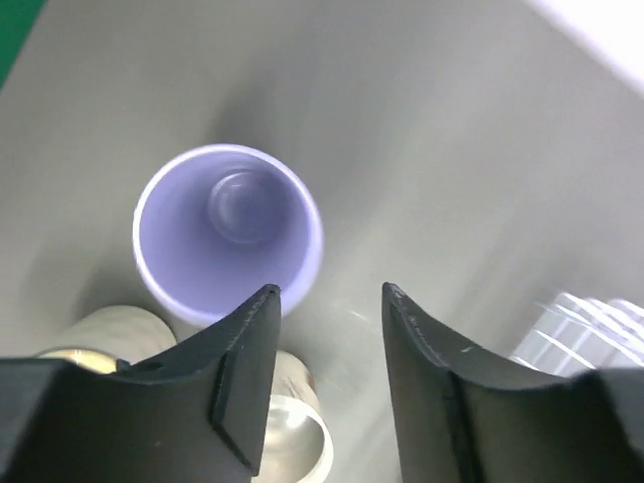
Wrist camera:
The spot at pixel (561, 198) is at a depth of 0.36 meters.
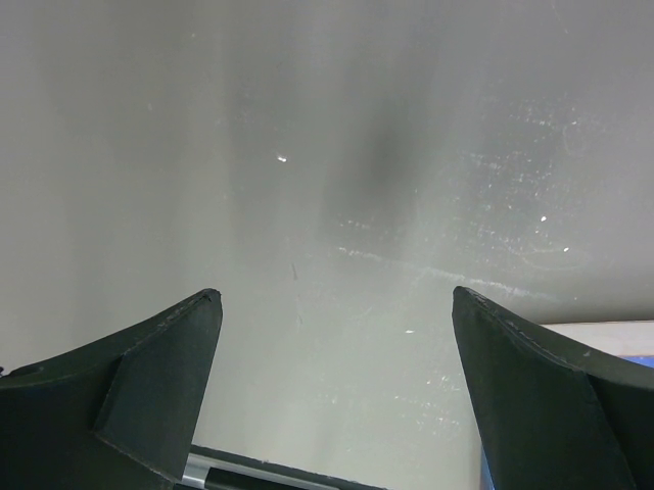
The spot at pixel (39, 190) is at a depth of 0.22 meters.
